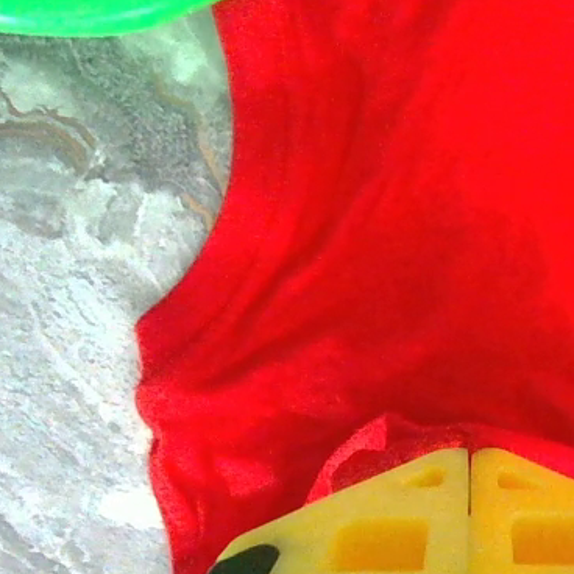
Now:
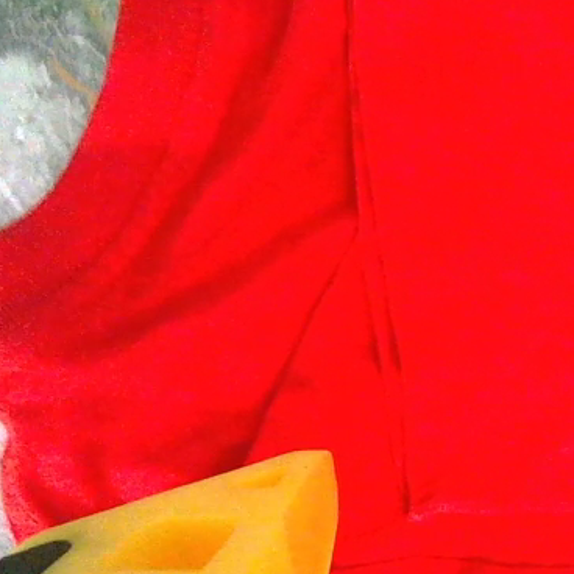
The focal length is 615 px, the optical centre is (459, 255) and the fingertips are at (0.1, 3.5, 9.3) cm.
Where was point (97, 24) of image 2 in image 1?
[212, 169]
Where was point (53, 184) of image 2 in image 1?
[183, 275]
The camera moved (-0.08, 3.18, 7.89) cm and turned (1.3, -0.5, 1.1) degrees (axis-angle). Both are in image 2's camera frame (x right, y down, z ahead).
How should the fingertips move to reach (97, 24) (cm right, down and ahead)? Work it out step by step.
Same point in image 1: (212, 169)
Lens distortion: small
Without the rotation = (212, 169) rotated by (-1.3, 0.5, -1.1) degrees = (217, 188)
Disparity in y = 188 - 24 = 164 px
Pixels from centre = 188 - 255 = -67 px
Depth = (focal length * move down - pixels from centre * move ahead) / disparity = (615 * 3.18 - (-67) * 7.89) / 164 = (1955.7 - (-528.63)) / 164 = 2484.33 / 164 = 15.1 cm
Right of the camera ≈ -9.0 cm
Down from the camera ≈ -5.8 cm
From the fingertips = (right, down, depth) - fingertips = (-9.0, -5.8, 15.1) - (0.1, 3.5, 9.3) = (-9.1, -9.3, 5.8) cm
Between the fingers? no
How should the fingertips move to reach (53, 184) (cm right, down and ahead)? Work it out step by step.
Same point in image 1: (183, 275)
Lens distortion: small
Without the rotation = (183, 275) rotated by (-1.3, 0.5, -1.1) degrees = (190, 294)
Disparity in x = 190 - 53 = 137 px
Pixels from centre = 190 - 459 = -269 px
Depth = (focal length * move right - pixels from centre * move ahead) / disparity = (615 * (-0.08) - (-269) * 7.89) / 137 = (-49.2 - (-2122.41)) / 137 = 2073.21 / 137 = 15.1 cm
Right of the camera = (x - centre x) * depth / focal length = (53 - 459) * 15.1 / 615 = -10.0 cm
Down from the camera = (y - centre y) * depth / focal length = (184 - 255) * 15.1 / 615 = -1.7 cm
From the fingertips = (right, down, depth) - fingertips = (-10.0, -1.7, 15.1) - (0.1, 3.5, 9.3) = (-10.1, -5.2, 5.8) cm
Between the fingers? no
